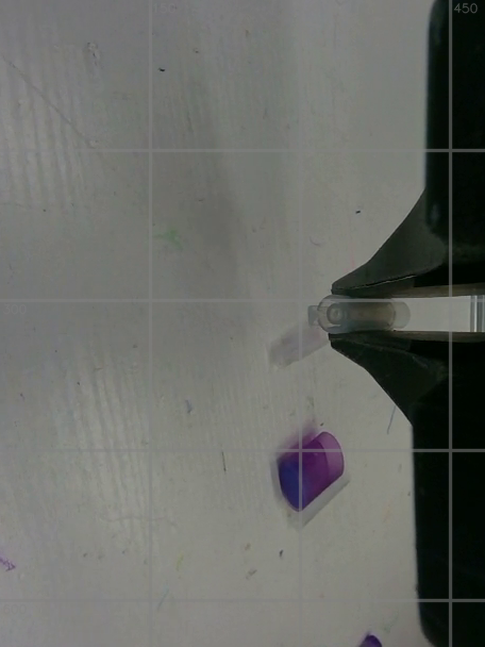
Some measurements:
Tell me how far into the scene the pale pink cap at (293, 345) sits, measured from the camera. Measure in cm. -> 19.6cm.
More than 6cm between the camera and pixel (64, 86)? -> Yes.
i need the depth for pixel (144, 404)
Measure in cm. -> 14.6cm.
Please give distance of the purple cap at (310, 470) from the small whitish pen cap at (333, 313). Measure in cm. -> 9.6cm.
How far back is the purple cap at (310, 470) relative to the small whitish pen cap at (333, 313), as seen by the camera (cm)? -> 6.4cm.
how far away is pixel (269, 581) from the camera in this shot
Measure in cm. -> 20.4cm.
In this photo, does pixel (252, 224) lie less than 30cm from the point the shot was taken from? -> Yes.
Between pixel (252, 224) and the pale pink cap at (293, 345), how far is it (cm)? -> 6.0cm.
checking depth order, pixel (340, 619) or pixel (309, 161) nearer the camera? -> Pixel (309, 161).
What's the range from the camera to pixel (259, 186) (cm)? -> 17.0cm.
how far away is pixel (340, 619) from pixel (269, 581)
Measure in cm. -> 8.9cm.
